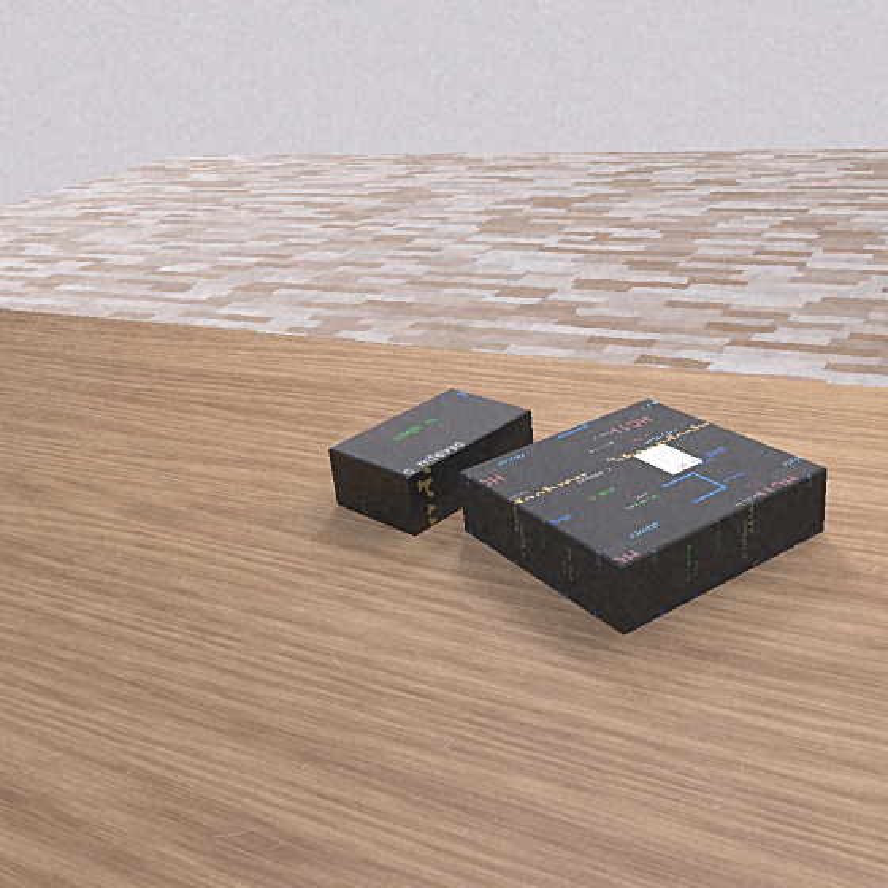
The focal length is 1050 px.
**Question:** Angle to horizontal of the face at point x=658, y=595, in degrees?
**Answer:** 90 deg

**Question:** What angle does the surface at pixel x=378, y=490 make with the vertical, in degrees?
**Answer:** 0 deg

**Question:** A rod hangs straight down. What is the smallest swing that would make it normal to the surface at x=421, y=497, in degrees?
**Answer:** 90 deg

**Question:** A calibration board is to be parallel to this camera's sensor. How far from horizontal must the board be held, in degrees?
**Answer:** 65 deg

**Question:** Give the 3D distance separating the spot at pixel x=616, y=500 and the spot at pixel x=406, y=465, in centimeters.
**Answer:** 9.3cm

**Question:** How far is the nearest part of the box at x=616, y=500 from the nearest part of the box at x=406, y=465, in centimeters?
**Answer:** 1.5cm

